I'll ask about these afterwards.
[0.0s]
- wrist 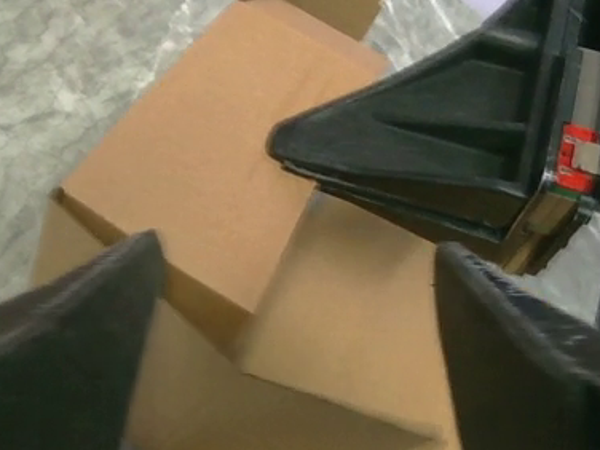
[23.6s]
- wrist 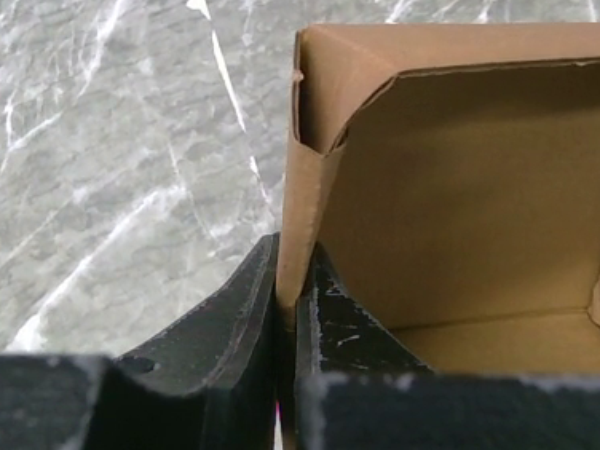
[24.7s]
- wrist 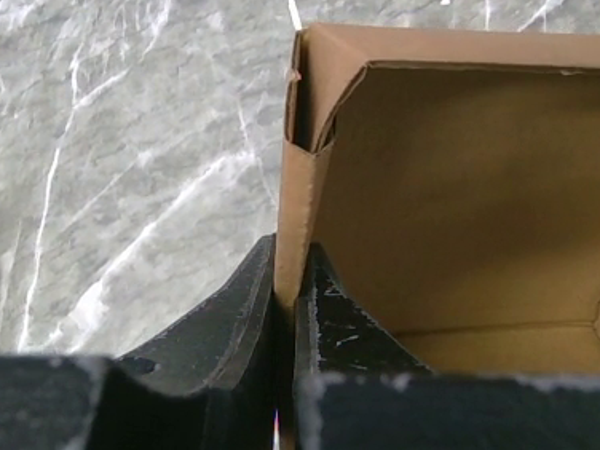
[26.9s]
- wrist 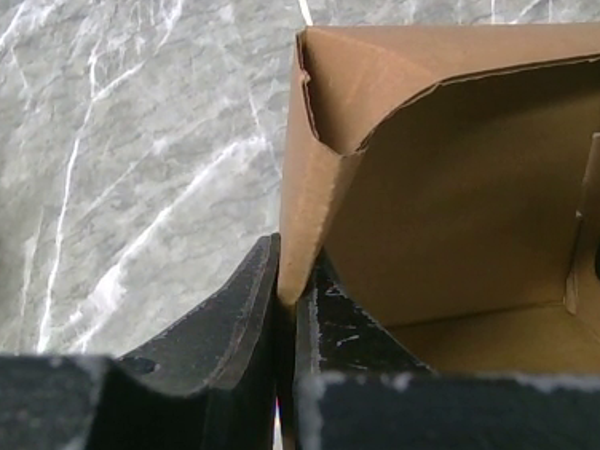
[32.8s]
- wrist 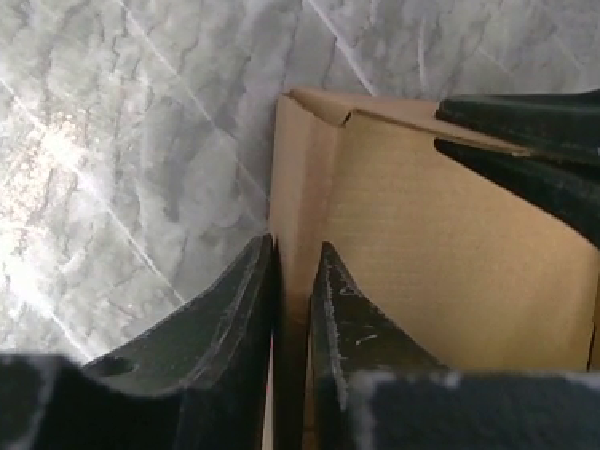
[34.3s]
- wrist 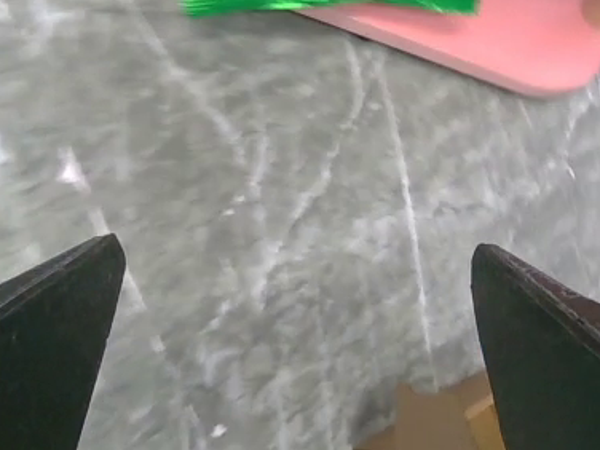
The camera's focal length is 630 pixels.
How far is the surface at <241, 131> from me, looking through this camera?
~39cm
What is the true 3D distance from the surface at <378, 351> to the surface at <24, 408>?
~30cm
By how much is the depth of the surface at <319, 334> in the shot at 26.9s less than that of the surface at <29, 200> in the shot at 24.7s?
19cm
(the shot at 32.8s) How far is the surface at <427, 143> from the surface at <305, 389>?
~8cm
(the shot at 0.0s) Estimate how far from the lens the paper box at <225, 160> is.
~19cm
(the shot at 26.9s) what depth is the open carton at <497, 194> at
~18cm
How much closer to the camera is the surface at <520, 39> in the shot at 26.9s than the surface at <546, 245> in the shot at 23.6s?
6cm
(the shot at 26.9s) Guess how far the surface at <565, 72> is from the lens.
~16cm
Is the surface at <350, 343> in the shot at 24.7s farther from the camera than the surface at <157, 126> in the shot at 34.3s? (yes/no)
no
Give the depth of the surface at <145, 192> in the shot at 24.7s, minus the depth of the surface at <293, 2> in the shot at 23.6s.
-6cm
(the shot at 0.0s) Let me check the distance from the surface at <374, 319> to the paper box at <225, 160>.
~14cm
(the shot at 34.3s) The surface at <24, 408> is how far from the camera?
~11cm
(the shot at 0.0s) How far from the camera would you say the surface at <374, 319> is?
~30cm
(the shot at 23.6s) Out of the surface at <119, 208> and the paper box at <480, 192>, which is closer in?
the paper box at <480, 192>
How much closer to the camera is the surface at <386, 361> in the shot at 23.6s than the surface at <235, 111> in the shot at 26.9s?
20cm
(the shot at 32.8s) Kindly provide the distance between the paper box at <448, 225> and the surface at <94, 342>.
~10cm
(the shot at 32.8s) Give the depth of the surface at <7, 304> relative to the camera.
~17cm
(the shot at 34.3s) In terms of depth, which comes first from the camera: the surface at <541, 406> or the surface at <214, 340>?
the surface at <541, 406>
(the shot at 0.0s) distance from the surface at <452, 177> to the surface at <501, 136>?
~2cm
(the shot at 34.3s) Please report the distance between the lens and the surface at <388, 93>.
~44cm
